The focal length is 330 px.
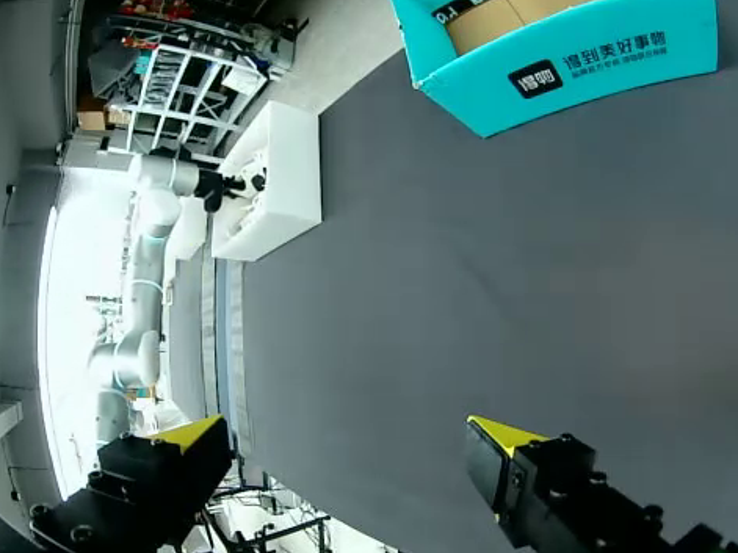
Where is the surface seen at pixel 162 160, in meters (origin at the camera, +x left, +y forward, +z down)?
(0.529, 0.696, -0.315)

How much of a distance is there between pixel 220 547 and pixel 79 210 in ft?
15.152

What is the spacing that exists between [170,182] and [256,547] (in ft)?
10.589

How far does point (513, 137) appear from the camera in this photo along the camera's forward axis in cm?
39.9

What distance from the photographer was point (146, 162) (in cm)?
66.0

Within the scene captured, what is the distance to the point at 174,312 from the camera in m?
2.088

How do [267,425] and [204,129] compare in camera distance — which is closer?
[267,425]

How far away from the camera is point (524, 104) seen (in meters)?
0.344

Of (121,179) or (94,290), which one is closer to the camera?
(94,290)

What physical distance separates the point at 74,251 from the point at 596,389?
5.234m

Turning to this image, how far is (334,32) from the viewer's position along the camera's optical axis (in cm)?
231.9

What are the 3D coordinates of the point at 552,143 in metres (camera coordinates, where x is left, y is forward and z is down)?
(-0.240, 0.357, -0.177)

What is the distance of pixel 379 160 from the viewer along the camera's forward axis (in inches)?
23.49

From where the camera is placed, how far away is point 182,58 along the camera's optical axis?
2467 mm

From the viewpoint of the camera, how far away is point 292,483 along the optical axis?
2.434ft

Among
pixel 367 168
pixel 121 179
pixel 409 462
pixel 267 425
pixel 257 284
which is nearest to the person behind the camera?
pixel 409 462

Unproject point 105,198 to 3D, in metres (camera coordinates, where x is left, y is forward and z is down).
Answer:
(3.782, 3.564, -1.245)

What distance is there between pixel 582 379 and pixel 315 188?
24.84 inches

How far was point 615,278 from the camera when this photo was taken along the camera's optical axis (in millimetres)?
294

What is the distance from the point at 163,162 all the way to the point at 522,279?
84.3cm

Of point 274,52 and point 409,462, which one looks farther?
point 274,52

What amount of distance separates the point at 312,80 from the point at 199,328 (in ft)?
7.344

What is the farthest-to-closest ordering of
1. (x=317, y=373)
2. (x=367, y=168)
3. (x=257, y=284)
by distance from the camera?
1. (x=257, y=284)
2. (x=317, y=373)
3. (x=367, y=168)
